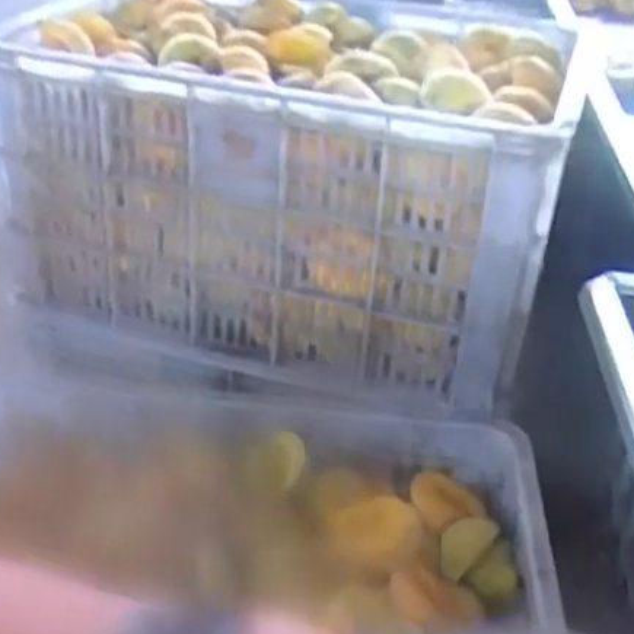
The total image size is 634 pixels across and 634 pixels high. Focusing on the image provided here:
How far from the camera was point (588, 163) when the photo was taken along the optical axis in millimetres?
1235

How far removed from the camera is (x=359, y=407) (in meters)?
0.834

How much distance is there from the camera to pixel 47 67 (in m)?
0.801

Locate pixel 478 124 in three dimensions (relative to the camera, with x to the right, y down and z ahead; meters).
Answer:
(0.127, -0.151, 0.697)

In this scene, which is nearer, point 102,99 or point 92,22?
point 102,99

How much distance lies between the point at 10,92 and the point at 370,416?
1.499 feet

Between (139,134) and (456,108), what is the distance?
0.960 ft

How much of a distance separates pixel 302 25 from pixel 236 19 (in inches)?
4.75

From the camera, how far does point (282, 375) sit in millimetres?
894

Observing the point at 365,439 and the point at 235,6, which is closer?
the point at 365,439

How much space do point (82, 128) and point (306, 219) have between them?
23.2 centimetres

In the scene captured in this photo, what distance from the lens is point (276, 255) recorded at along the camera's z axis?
2.739 ft

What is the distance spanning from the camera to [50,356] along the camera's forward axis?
971mm

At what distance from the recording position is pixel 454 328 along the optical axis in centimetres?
79.9

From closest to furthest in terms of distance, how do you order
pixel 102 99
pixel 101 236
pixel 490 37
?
pixel 102 99
pixel 101 236
pixel 490 37

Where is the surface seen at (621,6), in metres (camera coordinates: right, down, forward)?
(0.632, -0.644, 1.848)

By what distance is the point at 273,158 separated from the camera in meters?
0.760

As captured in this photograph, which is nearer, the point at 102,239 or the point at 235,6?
the point at 102,239

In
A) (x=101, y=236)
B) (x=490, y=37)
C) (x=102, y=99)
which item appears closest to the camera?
(x=102, y=99)

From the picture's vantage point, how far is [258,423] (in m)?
0.869

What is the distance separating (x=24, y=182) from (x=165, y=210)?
15.7 cm

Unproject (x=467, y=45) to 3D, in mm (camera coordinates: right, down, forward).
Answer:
(164, -296, 971)

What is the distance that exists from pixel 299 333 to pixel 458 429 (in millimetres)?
176
